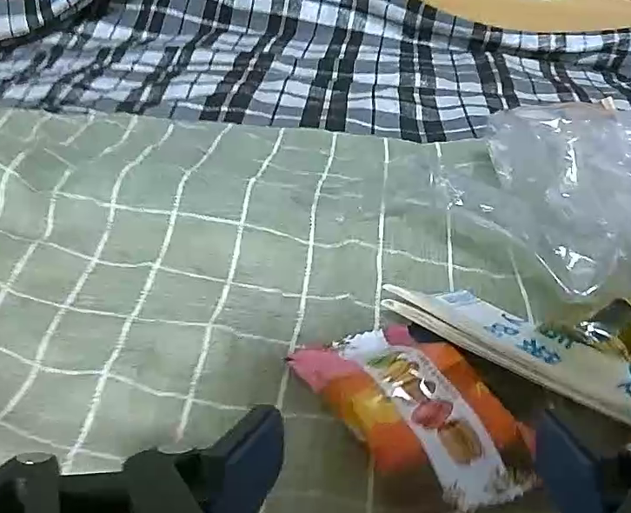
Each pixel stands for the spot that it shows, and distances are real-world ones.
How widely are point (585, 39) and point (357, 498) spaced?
1.635ft

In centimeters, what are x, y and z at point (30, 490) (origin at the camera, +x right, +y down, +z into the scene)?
(-4.3, 3.3, 8.4)

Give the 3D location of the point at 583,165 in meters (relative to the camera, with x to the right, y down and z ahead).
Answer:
(0.106, -0.037, 0.242)

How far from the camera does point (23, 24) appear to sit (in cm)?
53.9

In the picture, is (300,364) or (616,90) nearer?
(300,364)

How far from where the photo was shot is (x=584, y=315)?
243 mm

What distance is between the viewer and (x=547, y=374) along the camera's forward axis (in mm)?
189

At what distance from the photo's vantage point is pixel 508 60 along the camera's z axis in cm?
51.5

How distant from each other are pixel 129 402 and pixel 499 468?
0.116m

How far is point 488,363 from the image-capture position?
0.208 meters

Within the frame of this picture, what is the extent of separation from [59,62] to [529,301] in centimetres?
41.1

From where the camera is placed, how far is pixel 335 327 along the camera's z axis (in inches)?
9.24

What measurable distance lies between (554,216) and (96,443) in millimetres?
186

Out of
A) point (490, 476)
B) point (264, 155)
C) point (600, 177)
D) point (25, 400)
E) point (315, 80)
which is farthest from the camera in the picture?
point (315, 80)

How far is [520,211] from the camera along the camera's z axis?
0.256 m

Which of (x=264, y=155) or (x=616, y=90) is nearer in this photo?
(x=264, y=155)

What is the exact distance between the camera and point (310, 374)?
204 millimetres

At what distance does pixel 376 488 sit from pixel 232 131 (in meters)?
0.233

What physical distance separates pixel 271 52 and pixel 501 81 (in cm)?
18.0

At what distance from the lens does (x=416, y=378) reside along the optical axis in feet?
0.616

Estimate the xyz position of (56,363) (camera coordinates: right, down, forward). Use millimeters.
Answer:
(-91, 36, 212)

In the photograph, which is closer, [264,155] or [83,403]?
[83,403]

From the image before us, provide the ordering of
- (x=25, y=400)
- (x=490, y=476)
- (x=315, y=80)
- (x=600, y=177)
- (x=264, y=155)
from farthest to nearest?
1. (x=315, y=80)
2. (x=264, y=155)
3. (x=600, y=177)
4. (x=25, y=400)
5. (x=490, y=476)
